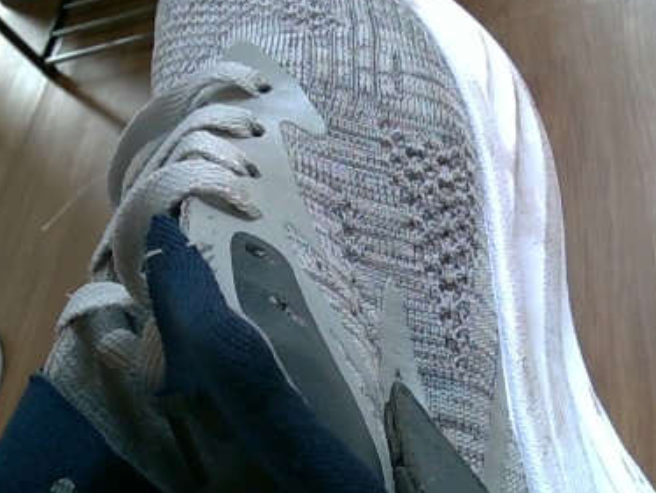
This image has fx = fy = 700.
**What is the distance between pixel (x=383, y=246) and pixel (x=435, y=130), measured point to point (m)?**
0.030

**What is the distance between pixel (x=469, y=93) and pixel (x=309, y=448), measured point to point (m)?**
0.101

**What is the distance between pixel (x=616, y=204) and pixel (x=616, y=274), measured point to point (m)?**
0.069

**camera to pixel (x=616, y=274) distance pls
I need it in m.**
0.602

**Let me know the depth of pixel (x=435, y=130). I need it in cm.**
13.9

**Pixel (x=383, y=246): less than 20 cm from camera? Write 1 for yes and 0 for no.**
1

